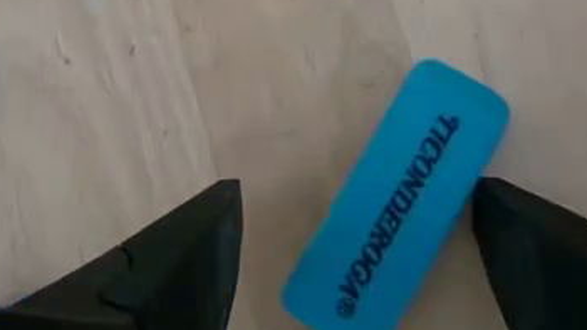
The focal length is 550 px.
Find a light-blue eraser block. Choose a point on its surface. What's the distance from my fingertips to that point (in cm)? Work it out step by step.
Where the fingertips would meet: pixel (359, 199), depth ~ 10.9 cm
Light-blue eraser block: pixel (354, 285), depth ~ 9.7 cm
Forward = object depth - fingertip depth = 9.7 - 10.9 = -1.2 cm
Right of the fingertips ~ -0.2 cm
Down from the fingertips ~ 1.3 cm
Total distance = sqrt(forward**2 + right**2 + down**2) = sqrt((-1.2)**2 + (-0.2)**2 + 1.3**2) = 1.8 cm
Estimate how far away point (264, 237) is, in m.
0.112
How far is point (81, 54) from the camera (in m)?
0.123
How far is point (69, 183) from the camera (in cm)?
11.9
